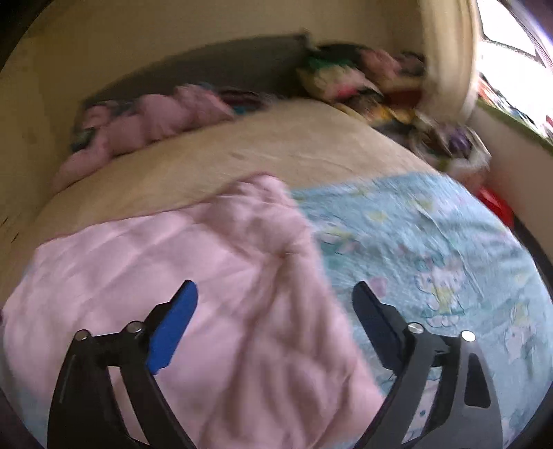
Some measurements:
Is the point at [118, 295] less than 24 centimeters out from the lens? yes
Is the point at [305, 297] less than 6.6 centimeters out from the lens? no
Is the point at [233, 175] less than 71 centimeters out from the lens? yes
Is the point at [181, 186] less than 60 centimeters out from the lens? yes
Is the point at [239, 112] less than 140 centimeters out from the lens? yes
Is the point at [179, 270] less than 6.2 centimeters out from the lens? no
